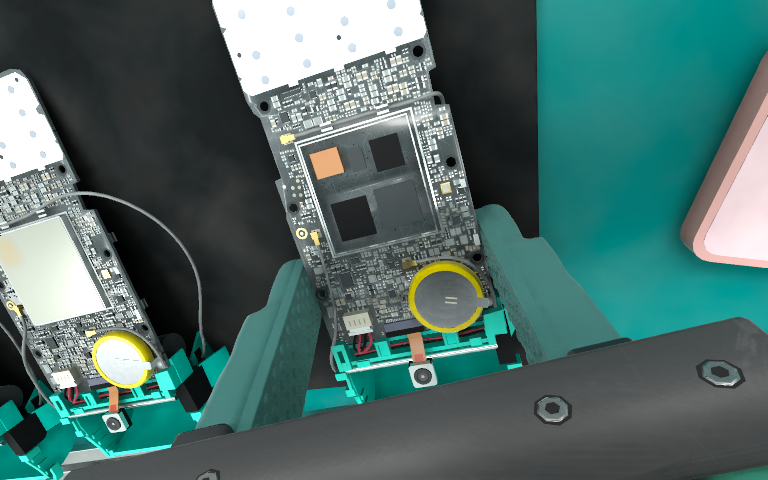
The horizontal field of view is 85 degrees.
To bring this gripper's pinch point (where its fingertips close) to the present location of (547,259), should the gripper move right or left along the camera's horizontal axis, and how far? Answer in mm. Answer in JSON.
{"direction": "right", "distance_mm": 37}

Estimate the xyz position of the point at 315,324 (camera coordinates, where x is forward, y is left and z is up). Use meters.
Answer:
(0.140, 0.023, -0.028)

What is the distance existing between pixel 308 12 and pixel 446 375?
0.14 meters

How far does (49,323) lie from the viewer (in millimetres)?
171

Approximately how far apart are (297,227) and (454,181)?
5.4 cm

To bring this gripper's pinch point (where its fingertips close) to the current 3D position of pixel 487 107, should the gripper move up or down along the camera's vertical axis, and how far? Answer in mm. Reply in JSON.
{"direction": "up", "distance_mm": 49}

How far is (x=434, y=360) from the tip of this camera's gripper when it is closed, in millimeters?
56

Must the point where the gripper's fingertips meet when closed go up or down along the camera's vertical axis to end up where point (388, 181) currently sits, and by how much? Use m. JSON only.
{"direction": "up", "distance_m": 0.025}

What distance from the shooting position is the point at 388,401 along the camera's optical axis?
0.212ft

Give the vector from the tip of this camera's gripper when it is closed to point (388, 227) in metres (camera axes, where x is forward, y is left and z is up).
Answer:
(-0.017, 0.002, 0.010)

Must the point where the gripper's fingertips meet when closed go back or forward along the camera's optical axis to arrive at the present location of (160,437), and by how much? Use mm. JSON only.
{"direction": "forward", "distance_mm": 45}

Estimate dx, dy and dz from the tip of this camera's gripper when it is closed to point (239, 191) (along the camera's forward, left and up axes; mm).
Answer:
(4, 58, 24)

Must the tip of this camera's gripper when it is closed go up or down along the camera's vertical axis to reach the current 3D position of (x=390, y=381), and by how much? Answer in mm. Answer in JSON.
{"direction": "down", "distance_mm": 55}

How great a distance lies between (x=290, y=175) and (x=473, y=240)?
0.206 ft

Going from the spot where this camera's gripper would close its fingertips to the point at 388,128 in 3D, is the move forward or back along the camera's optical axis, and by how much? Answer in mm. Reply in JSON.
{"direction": "back", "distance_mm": 25}

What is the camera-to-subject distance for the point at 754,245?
14.2 cm

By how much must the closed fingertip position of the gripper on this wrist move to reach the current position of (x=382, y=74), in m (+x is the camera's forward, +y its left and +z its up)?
(-0.029, 0.004, 0.055)

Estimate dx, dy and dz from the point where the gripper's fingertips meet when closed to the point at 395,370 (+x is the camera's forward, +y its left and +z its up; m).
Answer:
(0.031, -0.001, -0.051)

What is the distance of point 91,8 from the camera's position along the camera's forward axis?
13.0 centimetres

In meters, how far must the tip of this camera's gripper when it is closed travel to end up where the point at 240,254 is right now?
0.07
